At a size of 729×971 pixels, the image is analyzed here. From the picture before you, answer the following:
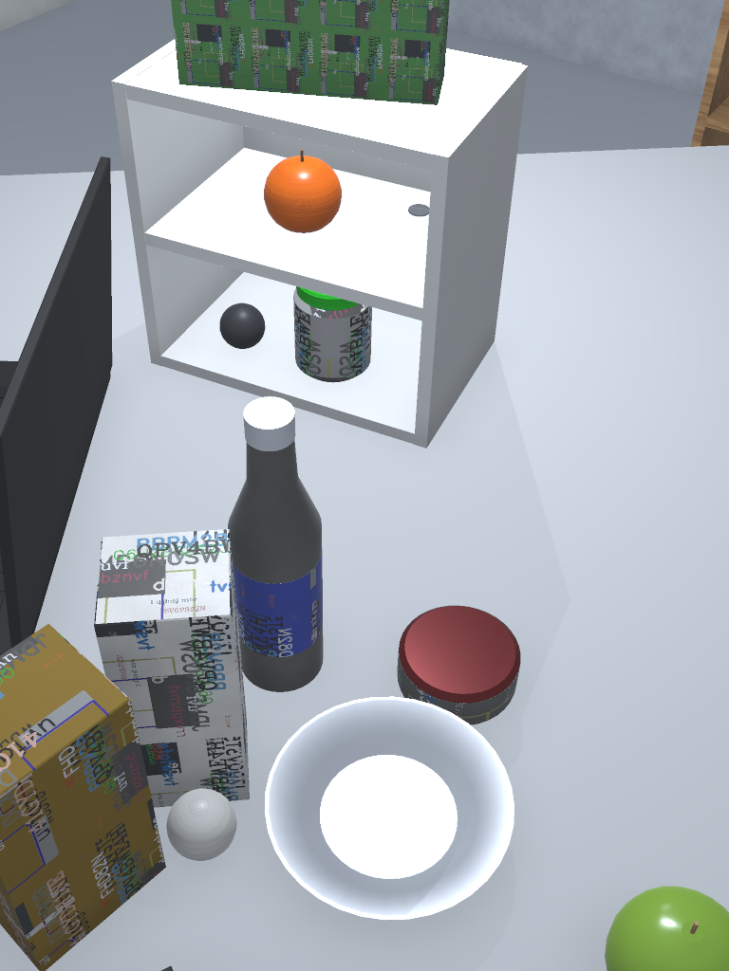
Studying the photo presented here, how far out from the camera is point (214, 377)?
1.04 meters

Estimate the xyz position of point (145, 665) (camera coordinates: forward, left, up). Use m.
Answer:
(0.618, 0.121, -0.100)

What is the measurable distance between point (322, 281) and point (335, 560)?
0.750 ft

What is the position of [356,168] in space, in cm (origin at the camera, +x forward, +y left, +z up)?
(103.7, 0.7, 29.5)

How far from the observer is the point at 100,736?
1.854ft

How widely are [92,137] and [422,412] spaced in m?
2.82

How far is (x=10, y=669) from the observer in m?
0.58

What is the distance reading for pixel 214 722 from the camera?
66.2 centimetres

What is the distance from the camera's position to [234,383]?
1.03 m

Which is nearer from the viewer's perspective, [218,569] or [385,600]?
[218,569]

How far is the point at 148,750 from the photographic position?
67.4cm

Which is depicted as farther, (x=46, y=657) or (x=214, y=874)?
(x=214, y=874)

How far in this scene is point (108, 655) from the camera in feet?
2.00

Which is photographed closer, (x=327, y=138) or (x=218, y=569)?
(x=218, y=569)

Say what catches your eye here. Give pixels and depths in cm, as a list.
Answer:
- coin (419, 210): 99.2 cm
- box (177, 657): 61.6 cm

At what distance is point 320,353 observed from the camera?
99.7cm

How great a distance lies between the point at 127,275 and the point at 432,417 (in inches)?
15.84

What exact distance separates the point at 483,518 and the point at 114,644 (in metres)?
0.40
